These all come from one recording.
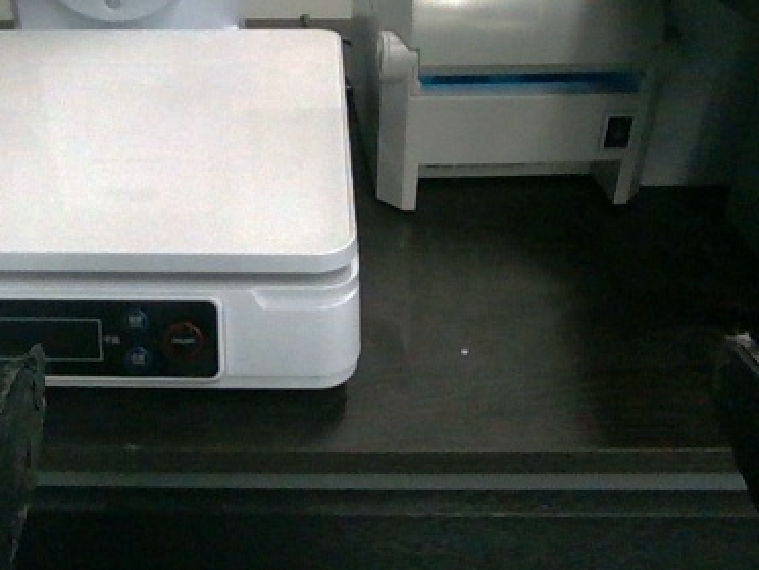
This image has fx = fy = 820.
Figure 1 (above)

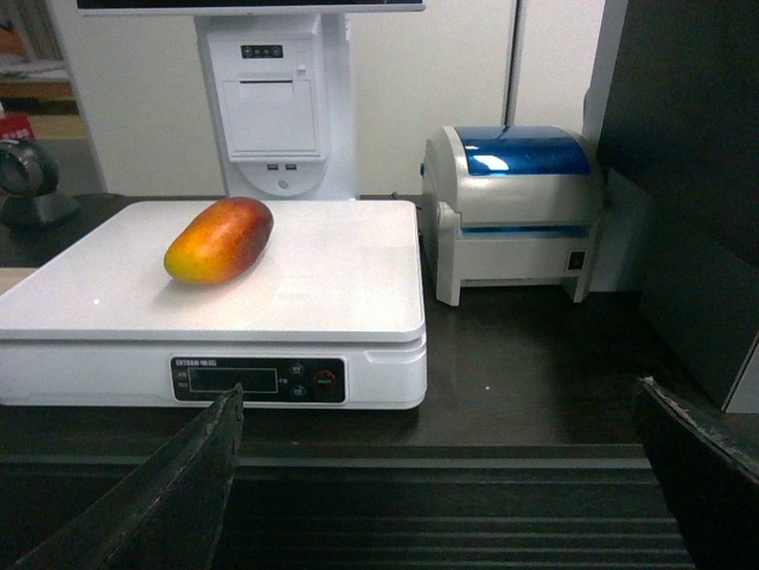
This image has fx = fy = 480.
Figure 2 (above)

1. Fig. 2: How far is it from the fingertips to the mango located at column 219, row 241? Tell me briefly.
Approximately 32.0 cm.
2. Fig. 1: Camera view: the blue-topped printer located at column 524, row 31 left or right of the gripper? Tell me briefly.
Right, judging by the image.
